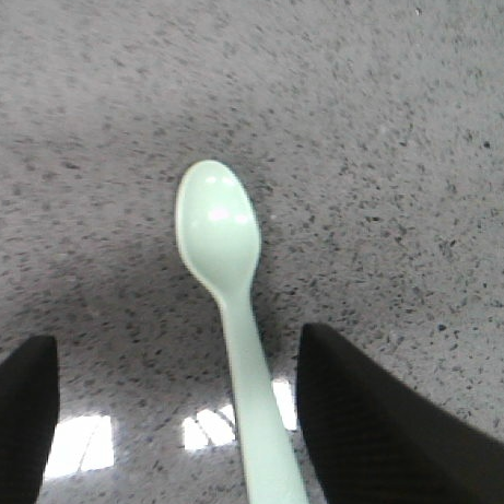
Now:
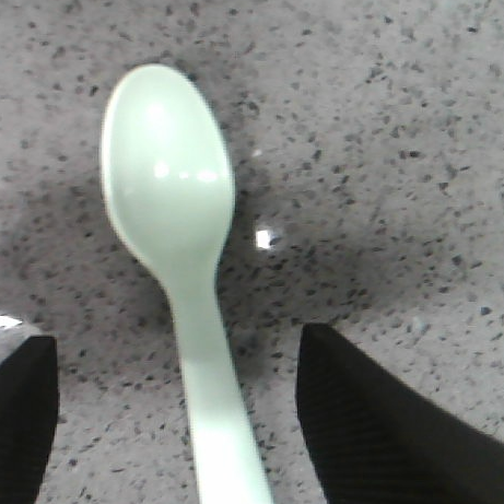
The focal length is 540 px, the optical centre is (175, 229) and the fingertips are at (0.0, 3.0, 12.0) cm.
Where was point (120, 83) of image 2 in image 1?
[187, 171]
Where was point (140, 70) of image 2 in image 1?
[200, 163]
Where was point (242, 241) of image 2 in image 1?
[266, 274]
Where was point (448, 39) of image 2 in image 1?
[388, 150]
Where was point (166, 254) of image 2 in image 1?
[217, 275]
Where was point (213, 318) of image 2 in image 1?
[249, 319]
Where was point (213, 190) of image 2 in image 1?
[246, 234]
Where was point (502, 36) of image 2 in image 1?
[422, 147]
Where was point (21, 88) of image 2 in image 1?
[126, 177]
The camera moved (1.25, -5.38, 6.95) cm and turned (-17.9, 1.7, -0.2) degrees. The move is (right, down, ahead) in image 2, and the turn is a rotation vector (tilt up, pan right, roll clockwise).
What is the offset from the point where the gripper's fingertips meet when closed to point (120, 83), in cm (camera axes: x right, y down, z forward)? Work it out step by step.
In image 1: (187, 171)
Lens distortion: small
Without the rotation = (187, 171) rotated by (17.9, -1.7, 0.2) degrees = (172, -12)
Parallax in y = -12 - 83 = -95 px
Pixels from centre = -12 - 229 = -241 px
Depth = (focal length * move down - pixels from centre * move ahead) / parallax = (540 * (-5.38) - (-241) * 6.95) / (-95) = (-2905.2 - (-1674.95)) / (-95) = -1230.25 / (-95) = 12.9 cm
Right of the camera = (x - centre x) * depth / focal length = (120 - 175) * 12.9 / 540 = -1.3 cm
Down from the camera = (y - centre y) * depth / focal length = (83 - 229) * 12.9 / 540 = -3.5 cm
From the fingertips = (right, down, depth) - fingertips = (-1.3, -3.5, 12.9) - (0.0, 3.0, 12.0) = (-1.3, -6.5, 0.9) cm
If I closed now, would that point be between the fingertips? no
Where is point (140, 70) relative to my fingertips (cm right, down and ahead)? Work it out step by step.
In image 1: (200, 163)
Lens distortion: small
Without the rotation = (200, 163) rotated by (17.9, -1.7, 0.2) degrees = (186, -21)
Parallax in y = -21 - 70 = -91 px
Pixels from centre = -21 - 229 = -250 px
Depth = (focal length * move down - pixels from centre * move ahead) / parallax = (540 * (-5.38) - (-250) * 6.95) / (-91) = (-2905.2 - (-1737.5)) / (-91) = -1167.7 / (-91) = 12.8 cm
Right of the camera = (x - centre x) * depth / focal length = (140 - 175) * 12.8 / 540 = -0.8 cm
Down from the camera = (y - centre y) * depth / focal length = (70 - 229) * 12.8 / 540 = -3.8 cm
From the fingertips = (right, down, depth) - fingertips = (-0.8, -3.8, 12.8) - (0.0, 3.0, 12.0) = (-0.8, -6.8, 0.8) cm
If I closed now, would that point be between the fingertips? no
